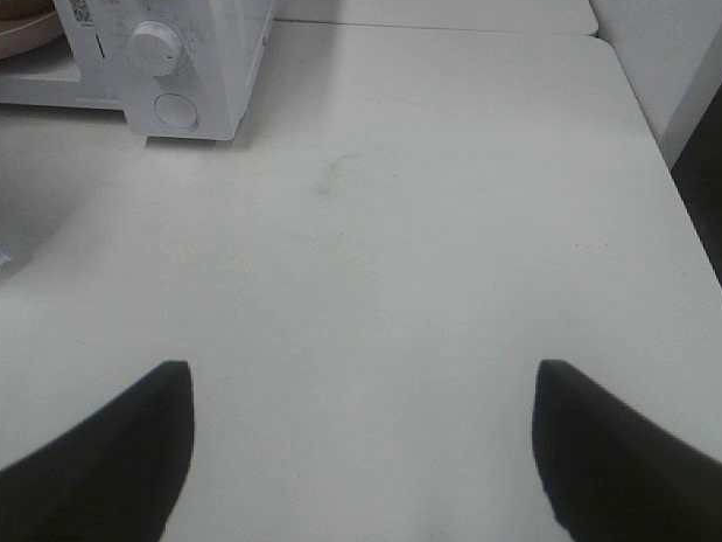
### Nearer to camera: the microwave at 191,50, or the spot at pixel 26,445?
Going with the spot at pixel 26,445.

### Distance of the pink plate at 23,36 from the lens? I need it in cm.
51.0 cm from the camera.

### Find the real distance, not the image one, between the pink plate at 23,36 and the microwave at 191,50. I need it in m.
0.177 m or so.

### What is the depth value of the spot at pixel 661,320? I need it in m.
0.430 m.

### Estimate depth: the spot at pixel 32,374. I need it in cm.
About 39.3 cm.

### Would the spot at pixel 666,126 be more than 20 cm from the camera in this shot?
yes

